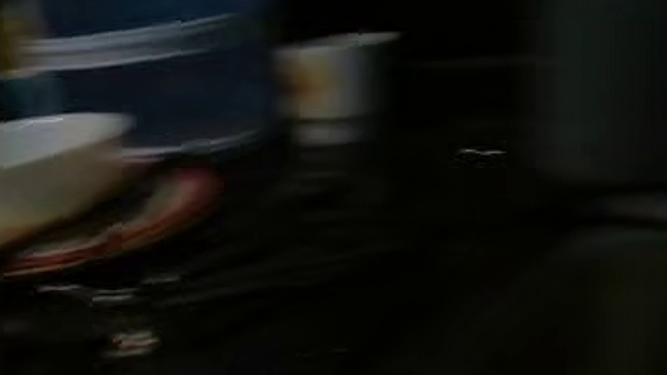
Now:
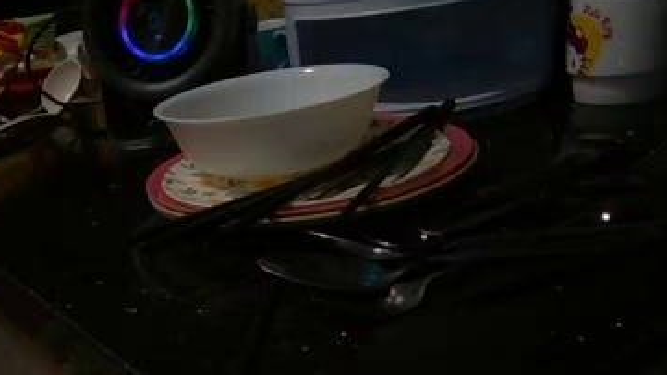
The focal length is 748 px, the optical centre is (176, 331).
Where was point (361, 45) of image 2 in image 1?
[103, 93]
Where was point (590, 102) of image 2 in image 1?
[313, 143]
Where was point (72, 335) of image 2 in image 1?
out of view
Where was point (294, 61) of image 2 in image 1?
[40, 110]
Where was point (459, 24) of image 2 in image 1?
[194, 74]
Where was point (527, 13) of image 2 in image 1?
[254, 63]
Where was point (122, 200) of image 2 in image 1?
out of view
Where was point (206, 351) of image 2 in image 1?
out of view
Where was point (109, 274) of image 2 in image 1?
out of view
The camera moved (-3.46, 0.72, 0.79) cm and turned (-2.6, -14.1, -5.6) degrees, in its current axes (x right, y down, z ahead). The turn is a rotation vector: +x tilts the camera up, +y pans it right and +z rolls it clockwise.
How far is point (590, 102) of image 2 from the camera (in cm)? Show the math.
Match in image 1: (313, 143)
Lens distortion: small
Without the rotation = (313, 143) rotated by (2.6, 14.1, 5.6) degrees = (542, 114)
Parallax in x = 542 - 590 = -48 px
Pixels from centre = 542 - 176 = 366 px
Depth = (focal length * move right - pixels from centre * move ahead) / parallax = (748 * (-3.46) - 366 * 0.79) / (-48) = (-2588.08 - 289.14) / (-48) = -2877.22 / (-48) = 59.9 cm
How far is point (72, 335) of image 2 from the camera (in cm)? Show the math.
Match in image 1: out of view, so can't triangulate
Depth ~ 40.7 cm
